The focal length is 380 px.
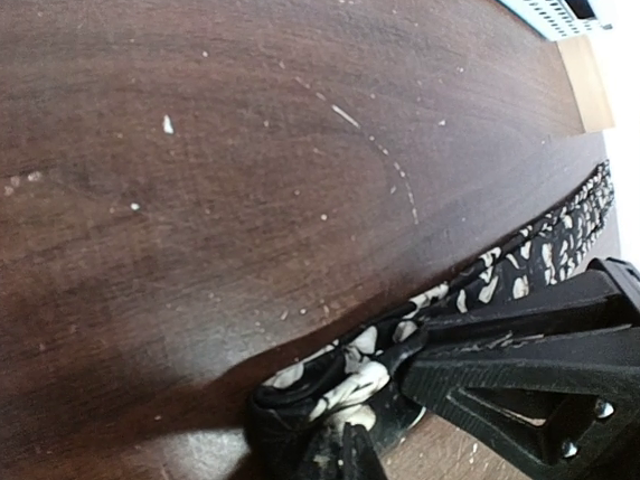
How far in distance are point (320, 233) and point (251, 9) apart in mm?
73

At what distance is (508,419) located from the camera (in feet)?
0.34

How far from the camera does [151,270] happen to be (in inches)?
3.12

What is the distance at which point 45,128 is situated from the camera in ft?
0.21

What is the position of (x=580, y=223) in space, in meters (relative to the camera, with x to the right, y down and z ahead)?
(0.222, -0.015, 0.269)

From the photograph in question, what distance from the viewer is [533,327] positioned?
10.9 cm

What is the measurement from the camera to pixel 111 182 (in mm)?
75

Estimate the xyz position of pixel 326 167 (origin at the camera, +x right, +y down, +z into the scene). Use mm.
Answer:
(2, -22, 114)

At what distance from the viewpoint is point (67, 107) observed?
68 millimetres

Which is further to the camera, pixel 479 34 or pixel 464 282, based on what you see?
pixel 479 34

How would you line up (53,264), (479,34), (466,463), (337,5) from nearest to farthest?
(53,264)
(337,5)
(466,463)
(479,34)

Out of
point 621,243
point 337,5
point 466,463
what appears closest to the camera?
point 337,5

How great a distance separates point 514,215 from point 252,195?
16.9cm

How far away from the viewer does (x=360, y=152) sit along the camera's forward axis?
0.406 feet

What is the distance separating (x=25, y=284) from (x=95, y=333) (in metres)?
0.02

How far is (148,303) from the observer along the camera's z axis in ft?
0.26

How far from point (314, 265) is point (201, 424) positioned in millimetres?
54

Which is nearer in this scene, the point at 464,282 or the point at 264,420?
the point at 264,420

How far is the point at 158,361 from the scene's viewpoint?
0.08 meters

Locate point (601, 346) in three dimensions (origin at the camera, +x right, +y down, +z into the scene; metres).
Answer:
(0.080, 0.030, 0.084)

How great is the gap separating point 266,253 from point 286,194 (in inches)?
0.70

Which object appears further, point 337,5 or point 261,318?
point 337,5

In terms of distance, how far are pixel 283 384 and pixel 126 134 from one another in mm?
72
